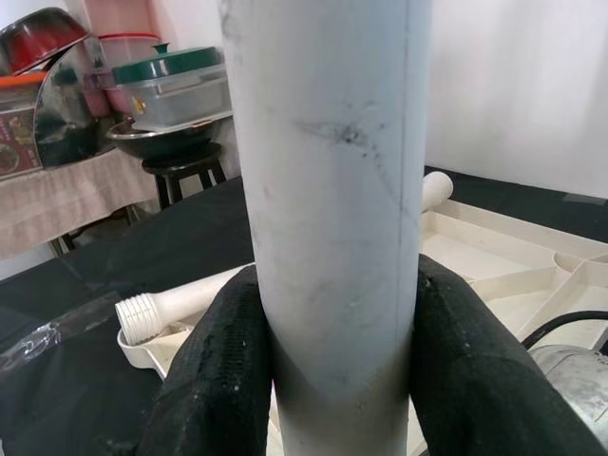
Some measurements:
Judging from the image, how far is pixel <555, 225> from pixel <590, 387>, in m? About 0.420 m.
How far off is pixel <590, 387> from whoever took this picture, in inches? Roughly 7.5 in from the viewpoint.
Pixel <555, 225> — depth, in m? That's 0.545 m.
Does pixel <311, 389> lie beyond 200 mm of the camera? no
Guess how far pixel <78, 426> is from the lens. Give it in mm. I'd estimate 346 mm.
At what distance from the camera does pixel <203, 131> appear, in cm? I'd say 101.4 cm.
